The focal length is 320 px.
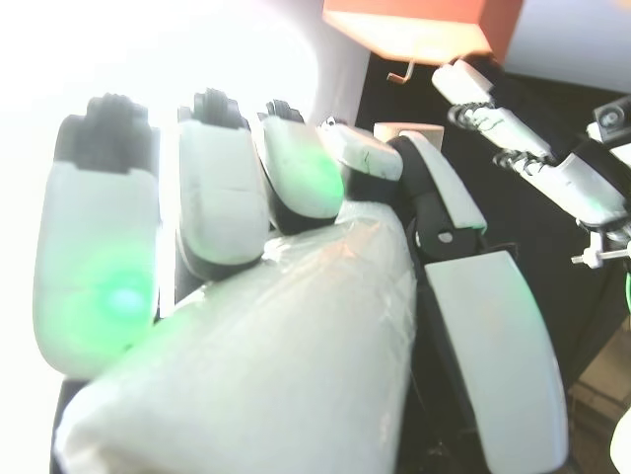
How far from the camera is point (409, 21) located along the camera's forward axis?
0.165m
